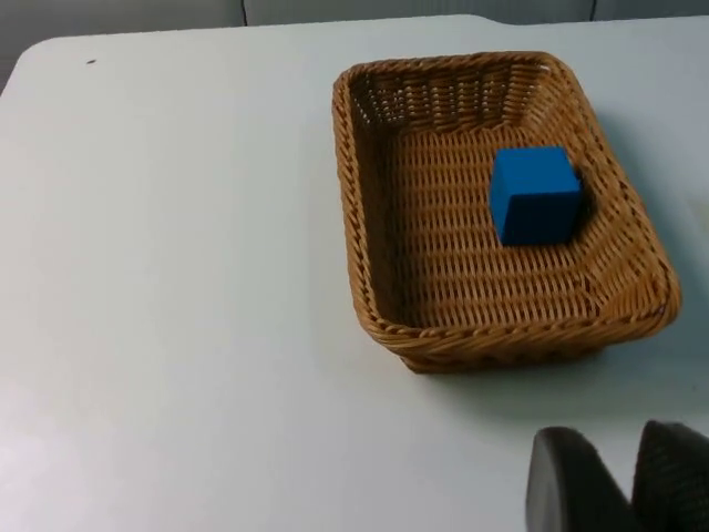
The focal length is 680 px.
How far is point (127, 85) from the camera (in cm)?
68.5
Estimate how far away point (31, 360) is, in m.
0.476
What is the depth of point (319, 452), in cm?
42.5
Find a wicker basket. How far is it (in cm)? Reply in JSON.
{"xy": [371, 255], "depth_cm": 45.8}
